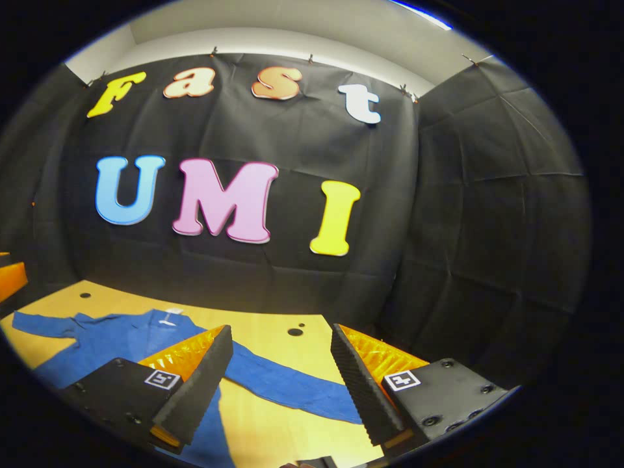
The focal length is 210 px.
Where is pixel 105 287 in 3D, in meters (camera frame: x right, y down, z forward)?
(-0.902, 0.269, 0.544)

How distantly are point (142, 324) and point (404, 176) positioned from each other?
120.7 centimetres

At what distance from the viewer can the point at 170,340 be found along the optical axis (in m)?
0.396

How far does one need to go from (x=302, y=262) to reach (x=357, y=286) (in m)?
0.289

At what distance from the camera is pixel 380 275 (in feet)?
2.959

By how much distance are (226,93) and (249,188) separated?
1.684 ft

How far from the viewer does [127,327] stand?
0.369 meters

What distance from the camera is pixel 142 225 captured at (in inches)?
23.62

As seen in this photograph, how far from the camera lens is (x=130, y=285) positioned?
0.598 metres

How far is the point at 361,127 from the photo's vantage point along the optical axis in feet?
2.625

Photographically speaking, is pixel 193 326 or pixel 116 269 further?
pixel 116 269

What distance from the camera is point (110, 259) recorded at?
0.556 metres

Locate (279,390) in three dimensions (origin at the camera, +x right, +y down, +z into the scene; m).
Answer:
(-0.052, 0.383, 0.325)

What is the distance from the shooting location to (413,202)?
88.2cm

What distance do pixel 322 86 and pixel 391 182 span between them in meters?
0.597

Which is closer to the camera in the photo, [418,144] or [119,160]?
[119,160]

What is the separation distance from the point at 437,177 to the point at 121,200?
1.312 meters

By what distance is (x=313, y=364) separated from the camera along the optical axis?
0.447m

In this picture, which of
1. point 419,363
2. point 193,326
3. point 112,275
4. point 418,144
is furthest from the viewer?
point 418,144

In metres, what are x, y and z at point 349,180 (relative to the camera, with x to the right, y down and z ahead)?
(0.156, -0.244, 0.808)

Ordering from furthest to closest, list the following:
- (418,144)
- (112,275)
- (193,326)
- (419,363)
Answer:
(418,144) → (112,275) → (193,326) → (419,363)

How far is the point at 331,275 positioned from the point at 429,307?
44.5cm
